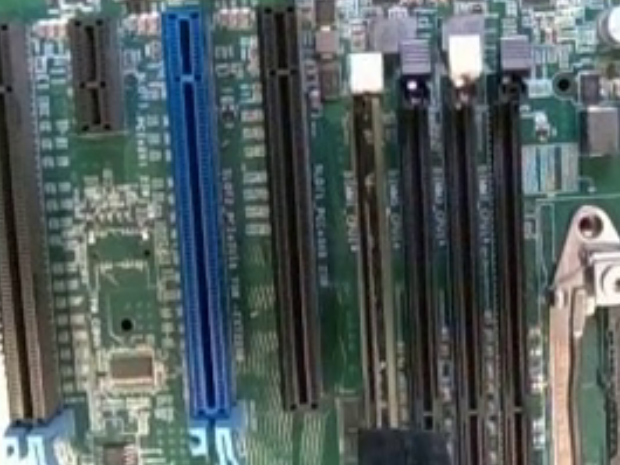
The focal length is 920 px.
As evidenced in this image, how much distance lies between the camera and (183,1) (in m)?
0.21

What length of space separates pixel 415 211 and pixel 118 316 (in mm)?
73

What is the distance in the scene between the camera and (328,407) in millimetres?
217

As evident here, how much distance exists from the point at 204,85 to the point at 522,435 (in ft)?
0.36

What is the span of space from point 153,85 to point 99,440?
0.08 meters

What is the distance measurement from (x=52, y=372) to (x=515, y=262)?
11.0 cm

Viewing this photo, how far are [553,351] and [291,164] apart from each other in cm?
7.4

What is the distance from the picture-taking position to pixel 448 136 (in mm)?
206

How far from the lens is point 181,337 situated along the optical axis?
0.709 feet

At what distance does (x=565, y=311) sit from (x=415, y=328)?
1.36 inches

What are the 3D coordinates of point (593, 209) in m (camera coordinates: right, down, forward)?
(0.065, -0.005, 0.209)

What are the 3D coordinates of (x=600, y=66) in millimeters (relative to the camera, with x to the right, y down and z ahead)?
(66, -38, 206)

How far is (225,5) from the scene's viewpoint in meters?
0.21

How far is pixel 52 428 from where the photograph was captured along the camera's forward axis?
0.691ft

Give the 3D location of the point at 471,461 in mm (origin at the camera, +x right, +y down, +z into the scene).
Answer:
(38, 53, 216)

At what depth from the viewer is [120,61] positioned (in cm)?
20.8

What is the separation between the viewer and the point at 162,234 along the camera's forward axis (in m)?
0.21

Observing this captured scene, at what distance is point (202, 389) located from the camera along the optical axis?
20.8 cm
